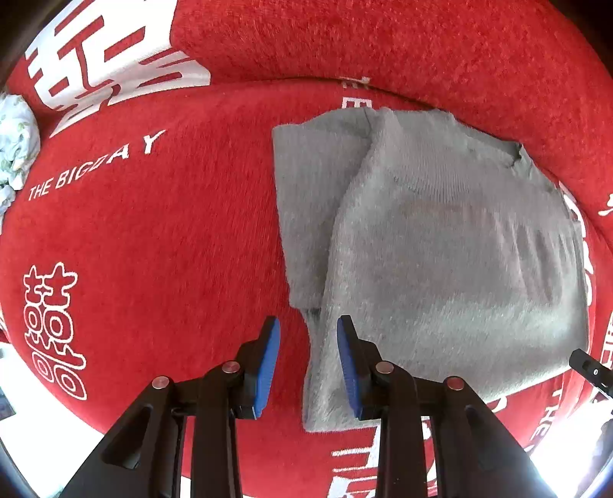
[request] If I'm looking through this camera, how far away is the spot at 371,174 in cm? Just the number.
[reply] 16.9
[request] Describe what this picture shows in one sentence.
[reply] A robot gripper with dark jaws and blue tips is positioned over a folded grey cloth on a red fabric printed with white characters.
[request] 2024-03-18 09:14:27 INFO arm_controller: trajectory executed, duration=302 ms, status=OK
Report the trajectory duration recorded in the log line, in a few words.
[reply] 302 ms
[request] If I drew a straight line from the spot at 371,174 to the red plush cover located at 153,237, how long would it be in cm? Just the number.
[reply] 18.9
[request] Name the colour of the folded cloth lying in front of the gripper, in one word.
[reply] Grey
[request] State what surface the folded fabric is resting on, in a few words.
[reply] A red blanket with white lettering
